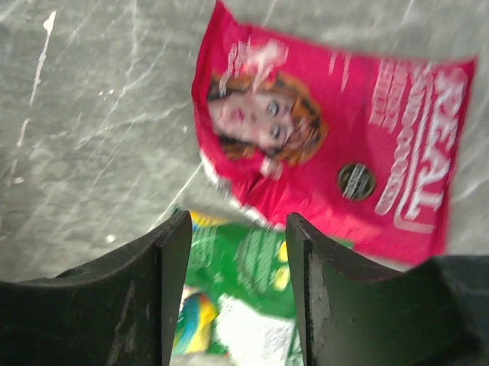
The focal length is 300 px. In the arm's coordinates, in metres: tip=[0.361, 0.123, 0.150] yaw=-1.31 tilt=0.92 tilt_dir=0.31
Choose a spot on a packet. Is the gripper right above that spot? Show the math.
Packet: at (335, 136)
Spot straight below the gripper: (255, 204)
Error right in the image ~ 0.067 m
Error up in the image ~ 0.058 m
Image right, in the arm's axes = (cos(yaw), sin(yaw)) = (cos(-1.31), sin(-1.31)) = (0.258, -0.966)
Image up, in the arm's axes = (-sin(yaw), cos(yaw)) = (0.966, 0.258)
Move = error right * image right + error up * image up = 0.067 * (0.258, -0.966) + 0.058 * (0.966, 0.258) = (0.073, -0.050) m
Target = tip + move = (0.361, 0.123) + (0.073, -0.050) = (0.434, 0.073) m
Length of the move = sqrt(0.073**2 + (-0.050)**2) = 0.088 m
Lined up (within 0.02 m)? 0.088 >= 0.02, so no
